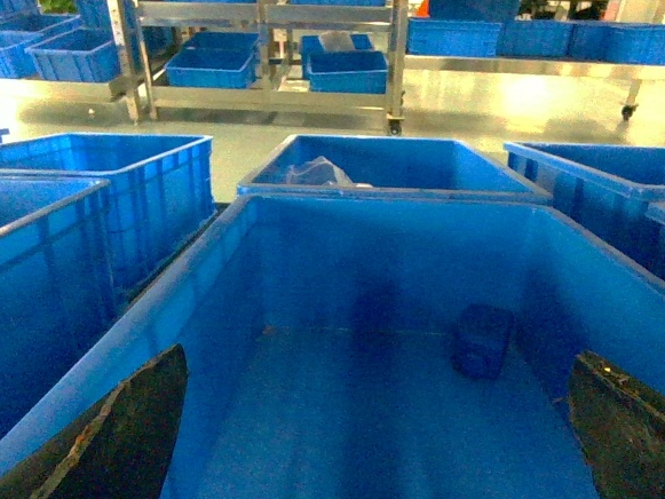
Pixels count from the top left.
<question>the depth at the large blue bin @ (224, 279)?
A) 11 cm B) 72 cm C) 38 cm D) 20 cm</question>
<answer>C</answer>
<question>I need the actual distance from the large blue bin @ (224, 279) to the point at (86, 264), not the on-screen one.
A) 43 cm B) 21 cm</question>
<answer>B</answer>
<question>Find the distance between the point at (523, 149) and the camera.
A) 169 cm B) 692 cm C) 83 cm D) 342 cm</question>
<answer>C</answer>
<question>Which lies at a shorter distance from the camera: the point at (345, 490) or the point at (537, 305)?
A) the point at (537, 305) B) the point at (345, 490)</question>
<answer>B</answer>
<question>Under 49 cm from the camera, the point at (557, 149)?
A) Yes B) No</question>
<answer>B</answer>
<question>Say the depth of the point at (86, 264).
A) 49 cm B) 23 cm</question>
<answer>A</answer>
<question>What's the camera depth reading for the point at (213, 212)?
A) 182 cm B) 52 cm C) 338 cm D) 98 cm</question>
<answer>D</answer>
